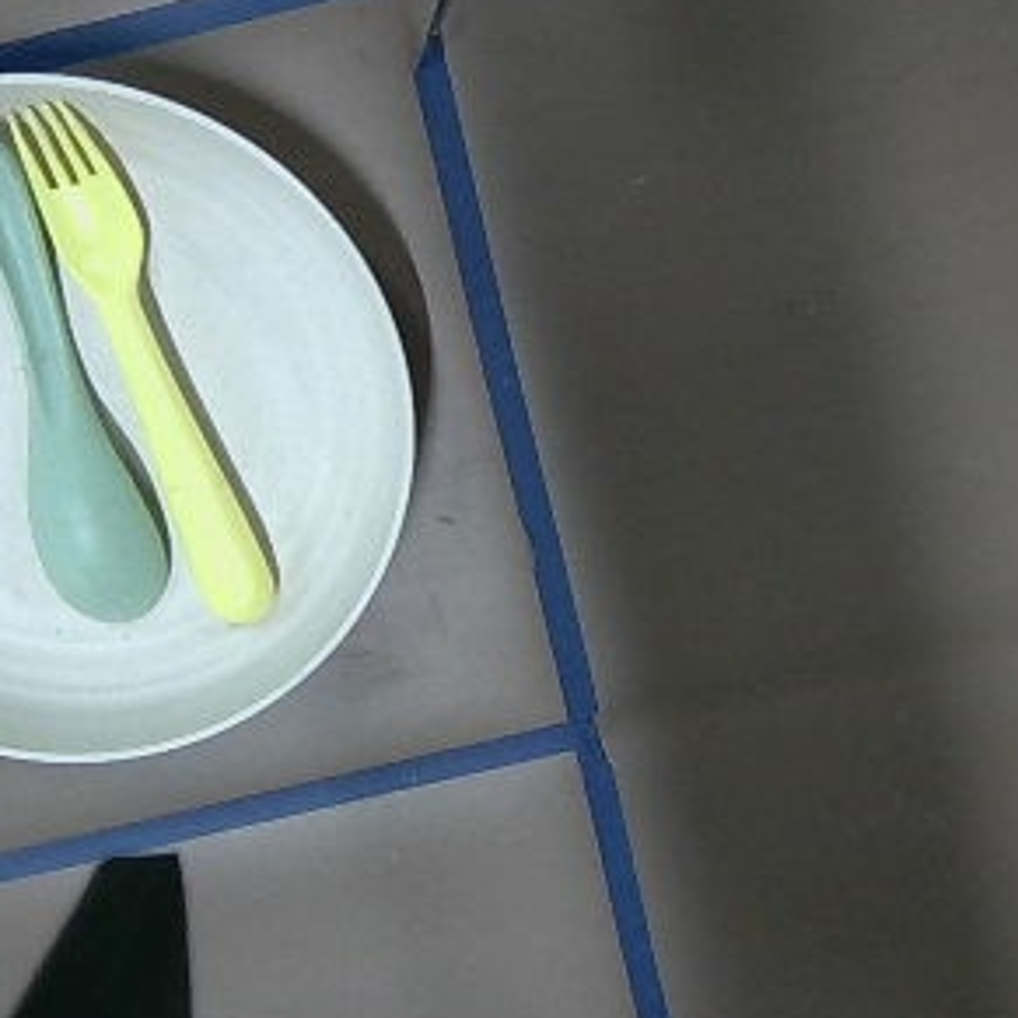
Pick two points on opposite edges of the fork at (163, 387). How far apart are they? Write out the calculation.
True span ≈ 16.4 cm
Edges: (43, 102), (260, 618)
Apparent span = √((260 − 43)² + (618 − 102)²) = 560 px
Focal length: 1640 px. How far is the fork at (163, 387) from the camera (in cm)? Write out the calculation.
Depth = focal length × true span ÷ apparent span = 1640 × 16.4 ÷ 560 = 48.0 cm
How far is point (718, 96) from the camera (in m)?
0.47
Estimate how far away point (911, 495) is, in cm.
50.5
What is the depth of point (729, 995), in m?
0.55
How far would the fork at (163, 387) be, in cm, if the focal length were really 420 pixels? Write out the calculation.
Depth = focal length × true span ÷ apparent span = 420 × 16.4 ÷ 560 = 12.3 cm
